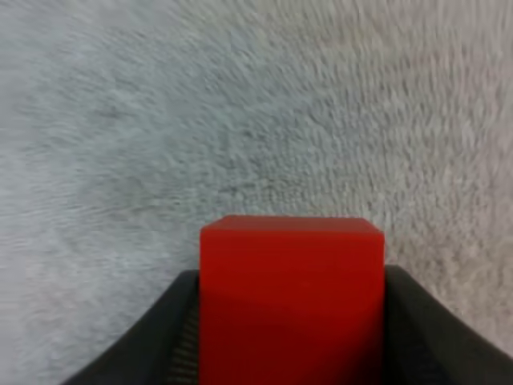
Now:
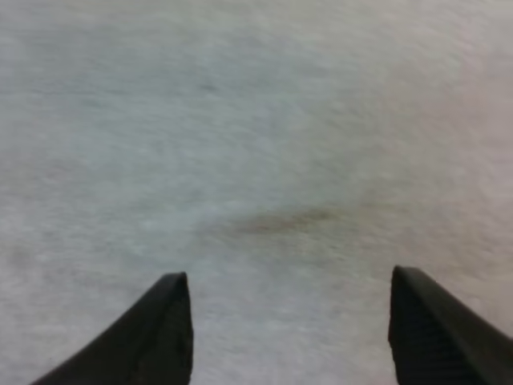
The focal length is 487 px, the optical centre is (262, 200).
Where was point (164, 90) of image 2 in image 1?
[43, 138]
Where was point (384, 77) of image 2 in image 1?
[493, 22]
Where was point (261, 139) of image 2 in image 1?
[255, 207]
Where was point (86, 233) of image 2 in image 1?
out of view
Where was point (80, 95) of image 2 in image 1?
out of view
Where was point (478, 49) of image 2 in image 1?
out of view
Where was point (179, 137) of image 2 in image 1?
[94, 232]
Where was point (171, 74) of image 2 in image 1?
[49, 101]
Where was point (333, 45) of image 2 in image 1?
out of view
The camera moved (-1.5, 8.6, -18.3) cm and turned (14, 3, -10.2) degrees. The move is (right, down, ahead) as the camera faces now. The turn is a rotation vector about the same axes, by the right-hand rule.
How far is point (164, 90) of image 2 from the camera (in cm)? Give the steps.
Same point in image 1: (43, 138)
Lens distortion: small
Corrected for the turn = (43, 138) rotated by (-14, -3, 10.2) degrees = (18, 216)
Shift in x = 18 - 164 = -146 px
Pixels from centre = 18 - 262 = -244 px
Depth = (focal length · move right - pixels from centre · move ahead) / shift = (487 · (-1.5) - (-244) · (-18.3)) / (-146) = (-730.5 - 4465.2) / (-146) = -5195.7 / (-146) = 35.6 cm
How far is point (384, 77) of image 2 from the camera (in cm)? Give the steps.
Same point in image 1: (493, 22)
Lens distortion: small
Corrected for the turn = (493, 22) rotated by (-14, -3, 10.2) degrees = (468, 188)
Shift in y = 188 - 77 = 111 px
Pixels from centre = 188 - 200 = -12 px
Depth = (focal length · move down - pixels from centre · move ahead) / shift = (487 · 8.6 - (-12) · (-18.3)) / 111 = (4188.2 - 219.6) / 111 = 3968.6 / 111 = 35.8 cm
